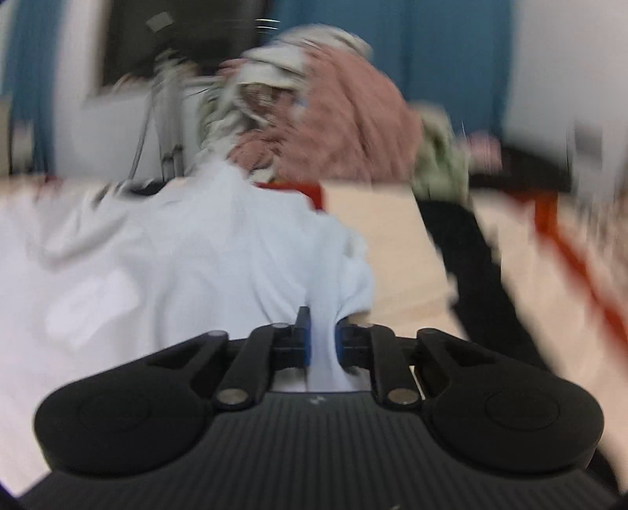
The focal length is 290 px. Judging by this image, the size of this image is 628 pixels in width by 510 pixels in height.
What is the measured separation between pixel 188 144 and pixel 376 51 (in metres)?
1.05

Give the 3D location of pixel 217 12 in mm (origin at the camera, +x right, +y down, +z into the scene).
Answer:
(-555, -1256, 1129)

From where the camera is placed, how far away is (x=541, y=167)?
1.15 m

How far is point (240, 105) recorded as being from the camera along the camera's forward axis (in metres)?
0.88

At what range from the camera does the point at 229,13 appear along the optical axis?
115.0 cm

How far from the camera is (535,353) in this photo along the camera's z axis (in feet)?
0.59

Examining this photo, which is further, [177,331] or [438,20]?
[438,20]

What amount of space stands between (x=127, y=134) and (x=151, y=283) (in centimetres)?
155.5

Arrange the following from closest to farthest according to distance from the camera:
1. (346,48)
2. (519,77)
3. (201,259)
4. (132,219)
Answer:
(201,259)
(132,219)
(346,48)
(519,77)

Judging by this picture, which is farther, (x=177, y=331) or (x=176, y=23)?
(x=176, y=23)

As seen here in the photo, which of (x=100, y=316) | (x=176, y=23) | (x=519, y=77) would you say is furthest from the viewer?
(x=519, y=77)

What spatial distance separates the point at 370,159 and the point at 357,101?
0.20m

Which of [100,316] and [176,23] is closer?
[100,316]

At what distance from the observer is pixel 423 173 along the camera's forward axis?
100.2 cm

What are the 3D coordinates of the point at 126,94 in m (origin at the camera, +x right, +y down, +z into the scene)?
(-1.036, -0.806, 1.155)

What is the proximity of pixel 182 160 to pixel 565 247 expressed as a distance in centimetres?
139.9

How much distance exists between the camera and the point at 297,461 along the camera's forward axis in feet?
0.14

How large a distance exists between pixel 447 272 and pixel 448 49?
5.311 feet

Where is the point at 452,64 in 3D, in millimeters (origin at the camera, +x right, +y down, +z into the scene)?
(749, -1029, 1303)

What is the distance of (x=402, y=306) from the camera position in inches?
8.82

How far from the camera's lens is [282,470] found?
0.128 feet

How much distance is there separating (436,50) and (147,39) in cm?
160.9

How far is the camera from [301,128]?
2.705 feet
